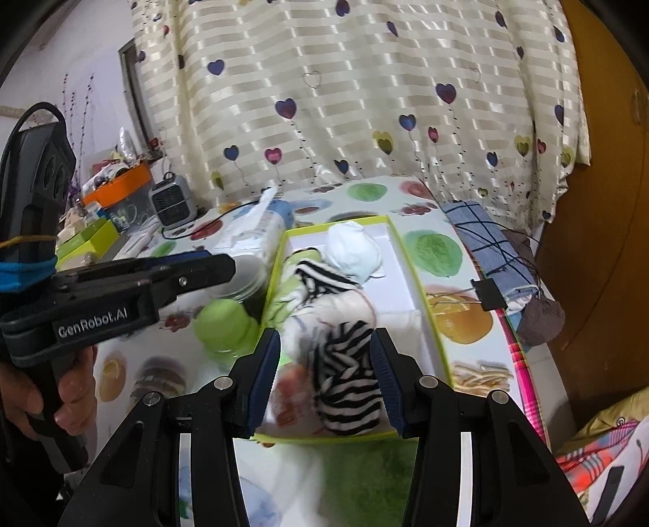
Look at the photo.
- What's the z-distance of pixel (x=422, y=197) from the camera?
- Roughly 43.9 cm
- Has pixel (x=436, y=274) got more than 14 cm of space between it and the camera?
- Yes
- Measure pixel (x=449, y=312) to pixel (x=221, y=187), straight line.
- Roughly 72.1 cm
- Is pixel (x=449, y=312) in excess of 45 cm from the lens?
- No
- Am I right that pixel (x=348, y=317) is closer to the camera than pixel (x=260, y=217), or not?
- Yes
- Is pixel (x=221, y=187) in front of pixel (x=267, y=427), as seen from the camera?
- No
